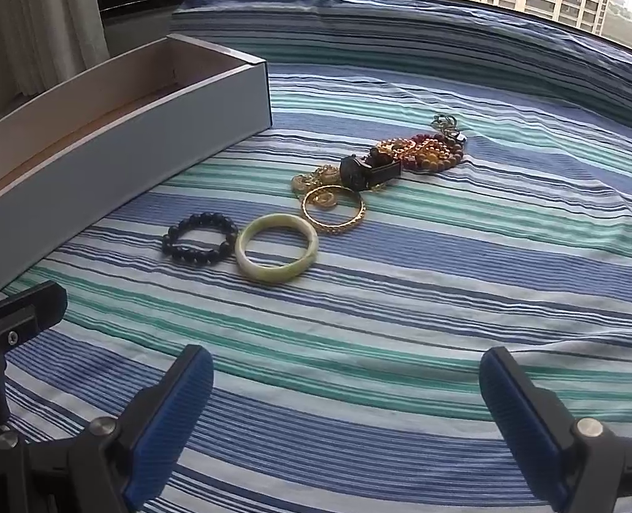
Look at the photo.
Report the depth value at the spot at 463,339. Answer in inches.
11.0 inches

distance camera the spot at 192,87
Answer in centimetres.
39.6 centimetres

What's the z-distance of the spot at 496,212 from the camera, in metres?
0.375 metres

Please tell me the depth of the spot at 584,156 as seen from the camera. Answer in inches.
17.7 inches

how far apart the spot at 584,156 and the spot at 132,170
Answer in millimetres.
626 millimetres

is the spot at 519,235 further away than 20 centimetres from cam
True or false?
true

